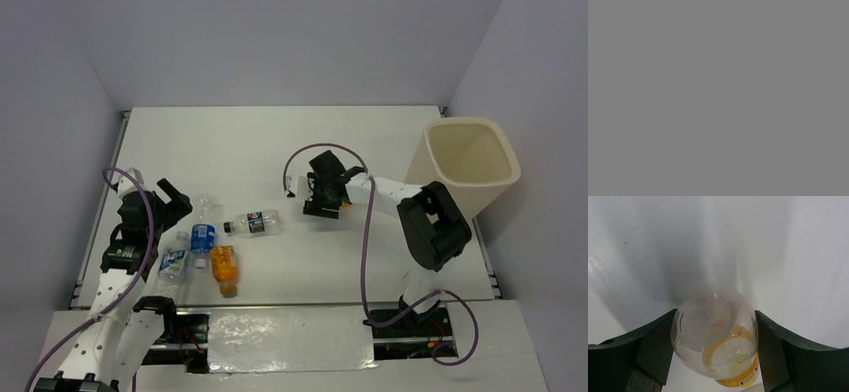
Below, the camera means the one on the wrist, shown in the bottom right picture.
How far do I need to slide sideways to line up with the yellow-orange label at pixel (x=739, y=380)? right 2.2 centimetres
